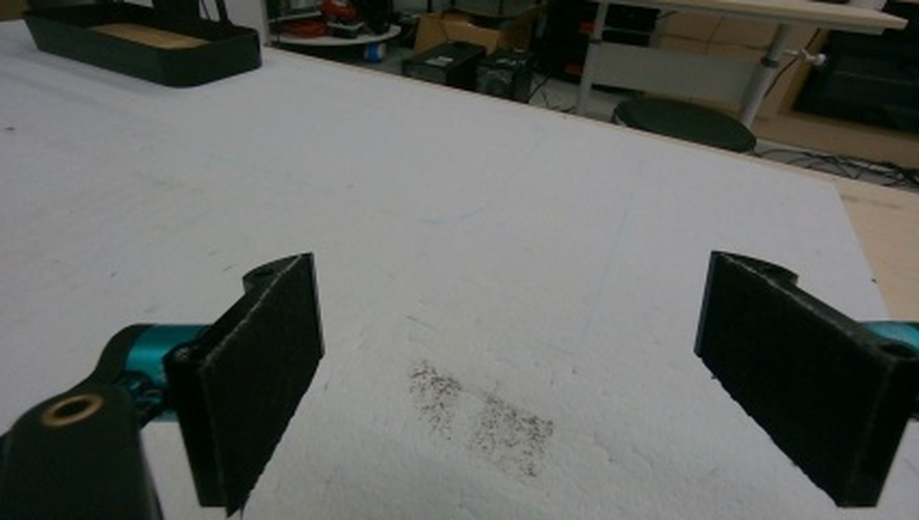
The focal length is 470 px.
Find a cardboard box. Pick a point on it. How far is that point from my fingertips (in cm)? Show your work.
Where the fingertips would meet: at (496, 287), depth: about 11.2 cm
Cardboard box: at (495, 33), depth: about 240.0 cm
Forward = object depth - fingertip depth = 240.0 - 11.2 = 228.8 cm
Right of the fingertips: about 17.8 cm
Down from the fingertips: about -116.2 cm
Straight-line distance = sqrt(forward^2 + right^2 + down^2) = sqrt(228.8^2 + 17.8^2 + (-116.2)^2) = 257.2 cm
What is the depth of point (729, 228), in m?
0.258
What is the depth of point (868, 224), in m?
0.282
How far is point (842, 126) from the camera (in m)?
2.103
